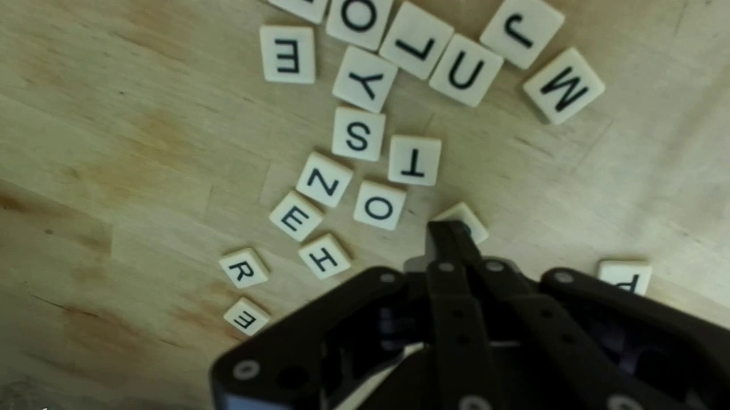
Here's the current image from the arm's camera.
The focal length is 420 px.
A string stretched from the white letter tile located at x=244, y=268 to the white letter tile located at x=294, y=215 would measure 43 mm.
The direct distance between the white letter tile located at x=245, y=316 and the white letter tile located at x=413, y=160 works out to 124 mm.
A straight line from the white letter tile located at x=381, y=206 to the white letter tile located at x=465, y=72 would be 61 mm long.
